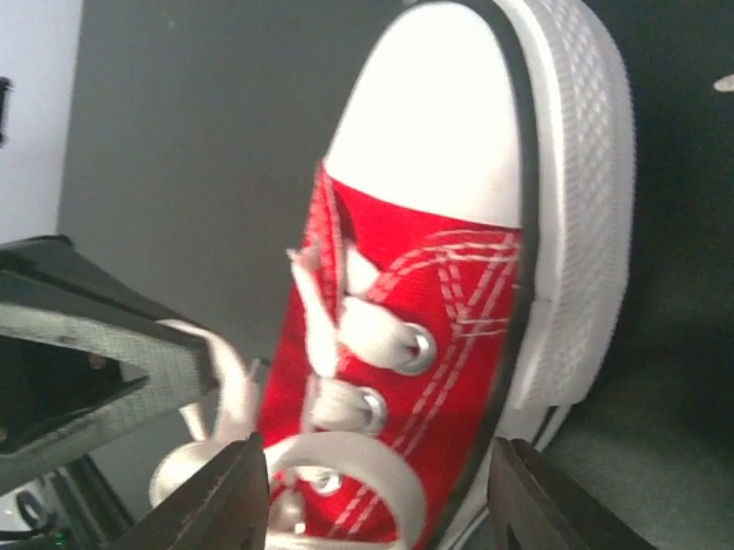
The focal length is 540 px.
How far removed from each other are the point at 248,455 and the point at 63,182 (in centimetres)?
56.5

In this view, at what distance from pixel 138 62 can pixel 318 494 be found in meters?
0.38

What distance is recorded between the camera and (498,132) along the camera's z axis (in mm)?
95

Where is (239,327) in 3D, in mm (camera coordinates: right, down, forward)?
(-58, 24, 243)

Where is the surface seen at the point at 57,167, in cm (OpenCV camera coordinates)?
(-33.6, -11.7, 57.6)

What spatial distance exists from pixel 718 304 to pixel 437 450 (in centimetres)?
6.1

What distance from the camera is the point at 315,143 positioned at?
0.21 m

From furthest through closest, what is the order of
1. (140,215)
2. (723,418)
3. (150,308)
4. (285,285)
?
(140,215) > (285,285) > (150,308) > (723,418)

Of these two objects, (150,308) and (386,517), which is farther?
(150,308)

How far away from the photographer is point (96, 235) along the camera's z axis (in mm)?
439

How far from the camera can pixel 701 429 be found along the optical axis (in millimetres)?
103

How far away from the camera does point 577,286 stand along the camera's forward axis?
98 millimetres

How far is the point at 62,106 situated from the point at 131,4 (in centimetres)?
21.1

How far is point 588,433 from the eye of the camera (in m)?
0.12

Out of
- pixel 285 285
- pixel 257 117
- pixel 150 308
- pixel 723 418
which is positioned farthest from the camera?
pixel 257 117

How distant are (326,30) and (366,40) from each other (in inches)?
1.10

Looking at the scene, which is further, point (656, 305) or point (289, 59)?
point (289, 59)

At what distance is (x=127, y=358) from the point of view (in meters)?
0.14

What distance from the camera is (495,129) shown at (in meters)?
0.10

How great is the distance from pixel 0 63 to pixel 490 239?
62.6 centimetres

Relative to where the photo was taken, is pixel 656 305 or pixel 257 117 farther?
pixel 257 117

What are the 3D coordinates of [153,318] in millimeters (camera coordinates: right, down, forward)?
(-58, 12, 144)

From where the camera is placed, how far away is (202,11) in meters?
0.31
